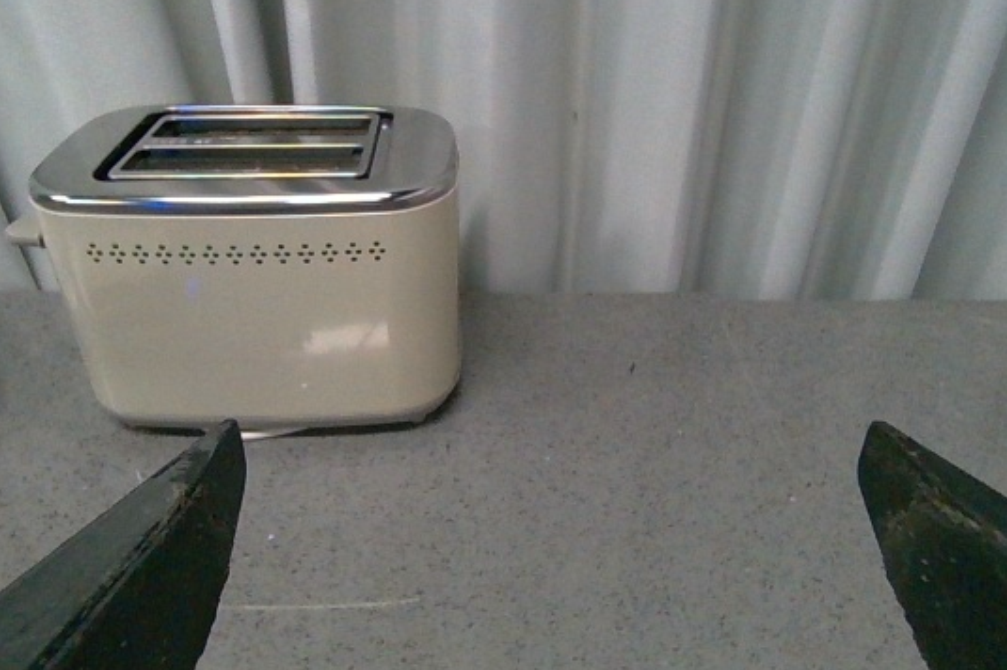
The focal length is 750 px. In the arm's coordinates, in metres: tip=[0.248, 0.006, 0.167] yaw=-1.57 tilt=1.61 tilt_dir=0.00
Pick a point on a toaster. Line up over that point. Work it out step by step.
Toaster: at (256, 294)
Going straight down, the gripper lands: below the image
Error right in the image: about -0.140 m
Error up in the image: about 0.304 m
Image right, in the arm's axes = (cos(yaw), sin(yaw)) = (cos(-1.57), sin(-1.57)) = (0.001, -1.000)
Image up, in the arm's axes = (-sin(yaw), cos(yaw)) = (1.000, 0.001)
Move = error right * image right + error up * image up = -0.140 * (0.001, -1.000) + 0.304 * (1.000, 0.001) = (0.304, 0.140) m
Target = tip + move = (0.248, 0.006) + (0.304, 0.140) = (0.552, 0.146) m
Length of the move = sqrt(0.304^2 + 0.140^2) = 0.335 m
Lined up to begin with (within 0.02 m)? 0.335 >= 0.02, so no
